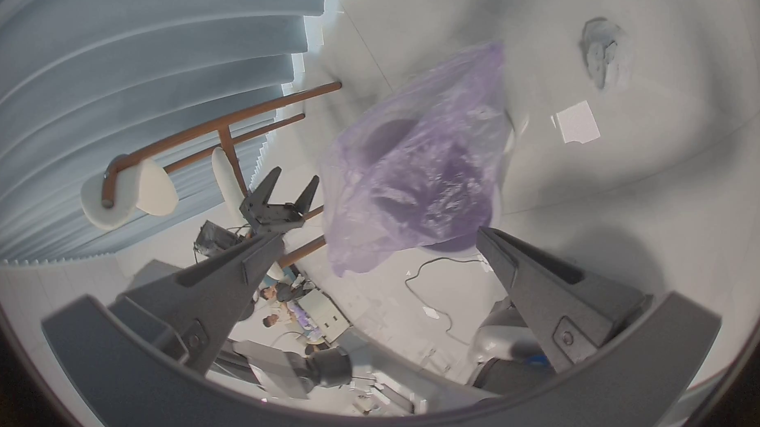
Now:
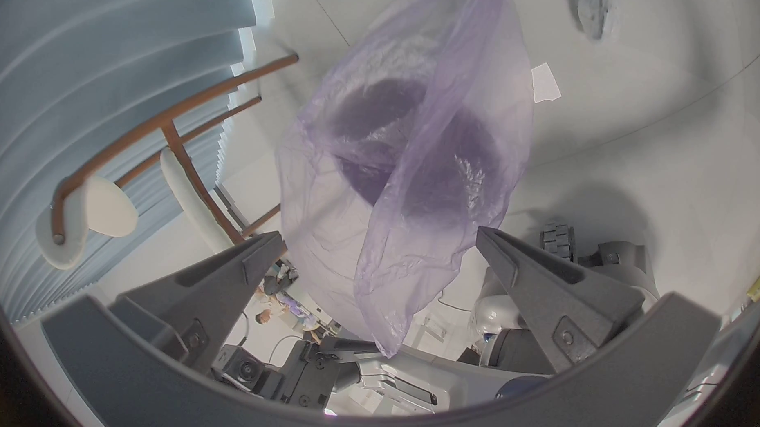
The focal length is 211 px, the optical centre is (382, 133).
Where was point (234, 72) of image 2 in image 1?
[284, 90]
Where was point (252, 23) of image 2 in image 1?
[304, 50]
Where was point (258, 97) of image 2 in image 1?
[302, 114]
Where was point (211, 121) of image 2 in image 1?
[259, 130]
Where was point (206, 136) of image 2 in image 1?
[252, 142]
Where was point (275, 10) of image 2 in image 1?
[325, 39]
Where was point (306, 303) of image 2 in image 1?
[315, 316]
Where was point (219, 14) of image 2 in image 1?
[276, 40]
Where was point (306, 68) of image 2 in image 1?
[347, 94]
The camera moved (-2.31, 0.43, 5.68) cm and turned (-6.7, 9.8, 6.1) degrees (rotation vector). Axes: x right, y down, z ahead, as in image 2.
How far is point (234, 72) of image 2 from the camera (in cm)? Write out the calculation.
In image 1: (284, 90)
Lens distortion: too large to triangulate
Estimated depth ≈ 76.1 cm
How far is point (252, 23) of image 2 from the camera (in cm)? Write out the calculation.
In image 1: (304, 50)
Lens distortion: too large to triangulate
Estimated depth ≈ 53.7 cm
